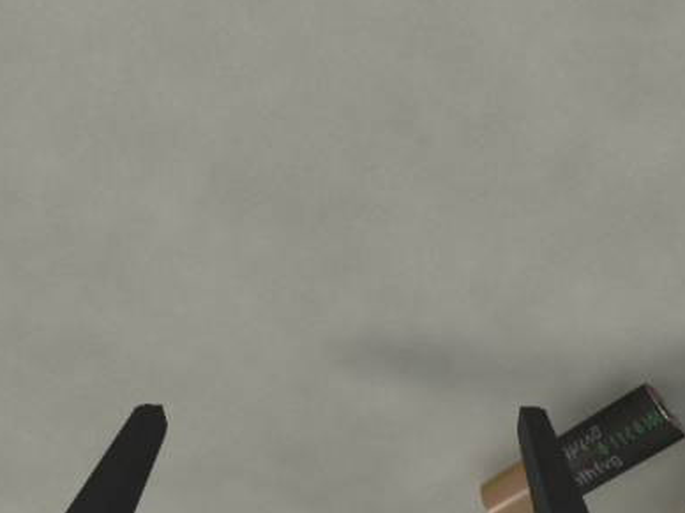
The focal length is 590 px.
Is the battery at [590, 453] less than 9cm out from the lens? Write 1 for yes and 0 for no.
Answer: 0
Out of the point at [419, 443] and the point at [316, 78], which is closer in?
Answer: The point at [316, 78], it seems.
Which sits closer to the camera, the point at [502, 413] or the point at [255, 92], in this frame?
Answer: The point at [255, 92] sits closer.
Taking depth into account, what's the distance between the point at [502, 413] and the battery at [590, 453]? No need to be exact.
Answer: Looks like 2cm.
